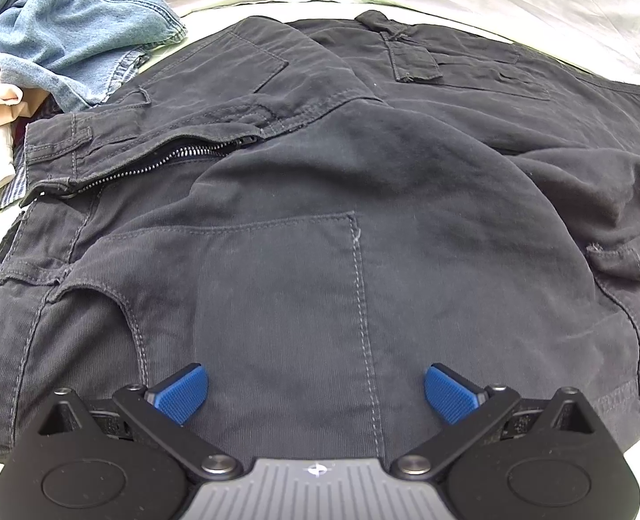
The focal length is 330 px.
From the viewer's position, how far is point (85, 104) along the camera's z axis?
235mm

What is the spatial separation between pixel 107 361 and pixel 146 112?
0.18 m

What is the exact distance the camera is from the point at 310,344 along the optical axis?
143mm

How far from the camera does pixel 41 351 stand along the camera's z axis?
0.362ft

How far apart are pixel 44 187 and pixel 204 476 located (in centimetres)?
17.6

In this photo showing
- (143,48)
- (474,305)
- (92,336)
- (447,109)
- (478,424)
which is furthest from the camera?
(143,48)

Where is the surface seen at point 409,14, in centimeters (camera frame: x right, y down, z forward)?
(12.7, -35.8, 37.0)

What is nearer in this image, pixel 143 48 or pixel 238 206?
pixel 238 206

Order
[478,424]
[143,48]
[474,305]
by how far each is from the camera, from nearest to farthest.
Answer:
1. [478,424]
2. [474,305]
3. [143,48]

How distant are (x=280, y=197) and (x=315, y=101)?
0.06 m

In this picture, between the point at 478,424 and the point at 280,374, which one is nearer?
the point at 478,424

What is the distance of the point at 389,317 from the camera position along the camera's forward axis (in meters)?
0.15

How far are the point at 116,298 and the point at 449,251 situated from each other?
0.17 metres

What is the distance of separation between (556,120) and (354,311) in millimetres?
290

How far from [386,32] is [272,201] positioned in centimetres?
25.3

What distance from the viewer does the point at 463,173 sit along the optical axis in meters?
0.16

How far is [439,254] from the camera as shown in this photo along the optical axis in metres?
0.17

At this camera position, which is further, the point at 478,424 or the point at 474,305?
the point at 474,305

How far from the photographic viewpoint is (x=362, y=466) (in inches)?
2.26

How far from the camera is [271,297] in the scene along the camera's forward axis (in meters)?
0.15

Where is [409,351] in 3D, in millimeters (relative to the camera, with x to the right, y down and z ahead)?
(41, 41, 143)

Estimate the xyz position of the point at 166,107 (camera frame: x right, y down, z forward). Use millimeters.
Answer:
(-117, -121, 219)

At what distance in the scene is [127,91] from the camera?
0.824 feet
